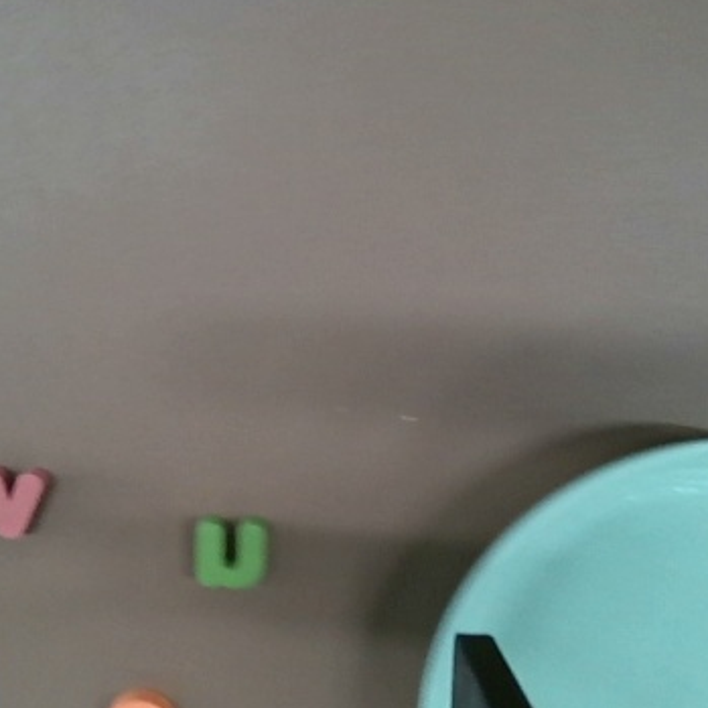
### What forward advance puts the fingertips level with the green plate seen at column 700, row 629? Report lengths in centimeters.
11

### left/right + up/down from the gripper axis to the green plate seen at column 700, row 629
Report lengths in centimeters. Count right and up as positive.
16, -5

